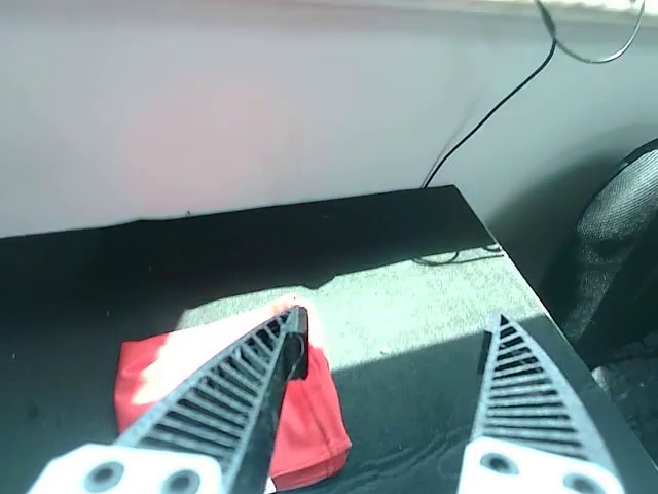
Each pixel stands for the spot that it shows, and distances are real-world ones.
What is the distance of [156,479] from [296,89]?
1.321 ft

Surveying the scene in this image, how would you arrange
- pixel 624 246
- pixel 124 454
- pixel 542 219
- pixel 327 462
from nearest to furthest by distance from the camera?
1. pixel 124 454
2. pixel 327 462
3. pixel 624 246
4. pixel 542 219

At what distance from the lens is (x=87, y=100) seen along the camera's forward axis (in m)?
0.379

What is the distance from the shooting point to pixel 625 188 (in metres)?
0.628

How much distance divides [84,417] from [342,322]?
0.232 metres

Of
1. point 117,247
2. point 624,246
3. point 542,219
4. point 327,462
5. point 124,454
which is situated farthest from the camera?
point 542,219

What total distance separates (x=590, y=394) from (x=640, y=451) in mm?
60

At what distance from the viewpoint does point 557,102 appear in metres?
0.562

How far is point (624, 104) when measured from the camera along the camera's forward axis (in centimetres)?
61.1

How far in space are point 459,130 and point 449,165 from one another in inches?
2.23

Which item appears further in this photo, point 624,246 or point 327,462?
point 624,246

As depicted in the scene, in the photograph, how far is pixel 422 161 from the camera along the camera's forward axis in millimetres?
574

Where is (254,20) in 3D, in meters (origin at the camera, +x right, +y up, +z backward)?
(-0.054, 0.173, -0.368)

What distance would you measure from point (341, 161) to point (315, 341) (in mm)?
208

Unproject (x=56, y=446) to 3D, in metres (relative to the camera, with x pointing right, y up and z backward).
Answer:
(-0.200, -0.153, -0.349)

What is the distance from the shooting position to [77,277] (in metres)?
0.440

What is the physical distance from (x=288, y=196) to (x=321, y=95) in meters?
0.138

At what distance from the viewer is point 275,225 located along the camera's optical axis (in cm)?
52.3

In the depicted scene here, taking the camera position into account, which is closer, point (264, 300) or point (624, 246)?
point (264, 300)

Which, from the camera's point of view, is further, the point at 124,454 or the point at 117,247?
the point at 117,247

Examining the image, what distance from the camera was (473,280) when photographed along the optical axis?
520mm

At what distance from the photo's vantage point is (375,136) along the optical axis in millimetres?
515

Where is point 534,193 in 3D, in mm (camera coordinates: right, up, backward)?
(323, 71, -719)
